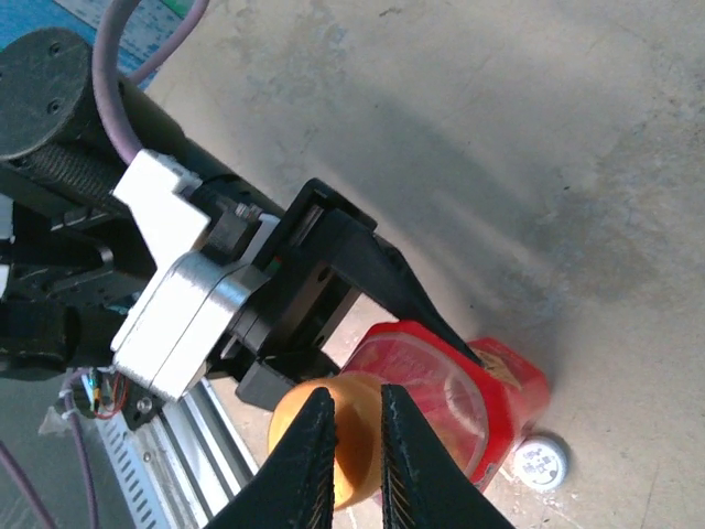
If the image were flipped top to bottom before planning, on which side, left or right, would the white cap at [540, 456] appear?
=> right
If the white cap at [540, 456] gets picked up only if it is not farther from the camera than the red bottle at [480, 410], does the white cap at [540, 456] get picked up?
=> no
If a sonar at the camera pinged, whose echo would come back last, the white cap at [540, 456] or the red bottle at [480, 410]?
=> the white cap
